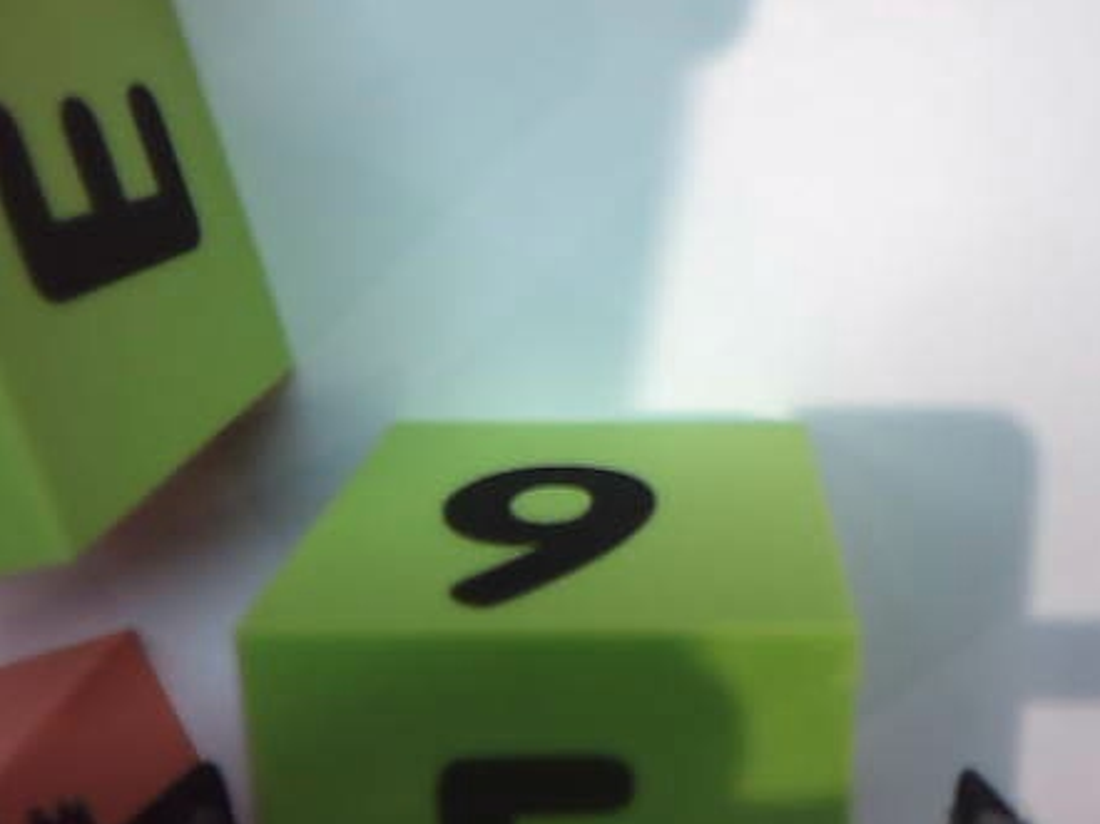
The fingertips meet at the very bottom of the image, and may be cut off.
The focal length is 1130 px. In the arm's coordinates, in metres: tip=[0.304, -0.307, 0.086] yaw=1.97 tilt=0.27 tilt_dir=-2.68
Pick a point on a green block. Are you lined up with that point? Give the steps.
Green block: at (80, 317)
Where the gripper would land: (588, 795)
Error right in the image ≈ -0.045 m
Error up in the image ≈ 0.038 m
Image right, in the arm's axes = (cos(yaw), sin(yaw)) = (cos(1.97), sin(1.97)) = (-0.389, 0.921)
Image up, in the arm's axes = (-sin(yaw), cos(yaw)) = (-0.921, -0.389)
Move = error right · image right + error up · image up = -0.045 · (-0.389, 0.921) + 0.038 · (-0.921, -0.389) = (-0.017, -0.056) m
New position = tip + move = (0.304, -0.307) + (-0.017, -0.056) = (0.287, -0.363) m
Length of the move = √((-0.017)² + (-0.056)²) = 0.059 m
Lined up (within 0.02 m)? 0.059 ≥ 0.02, so no
